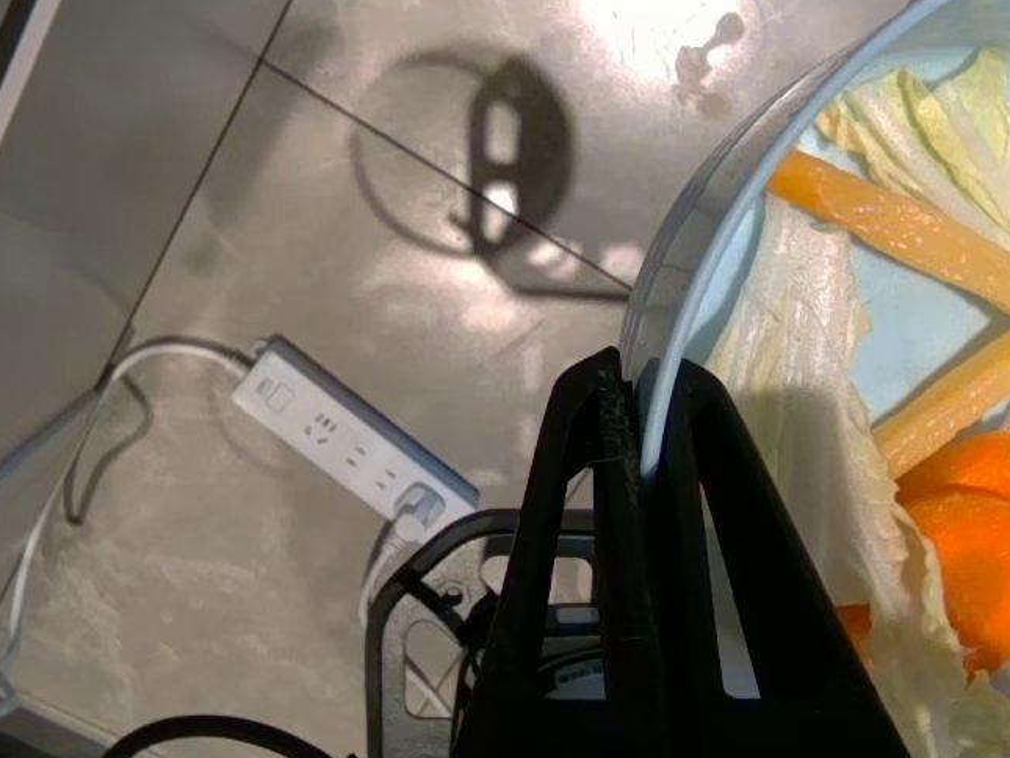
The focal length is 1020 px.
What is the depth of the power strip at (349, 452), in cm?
80.1
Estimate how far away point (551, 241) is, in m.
0.78
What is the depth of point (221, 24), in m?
0.52
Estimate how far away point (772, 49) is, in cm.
72.3
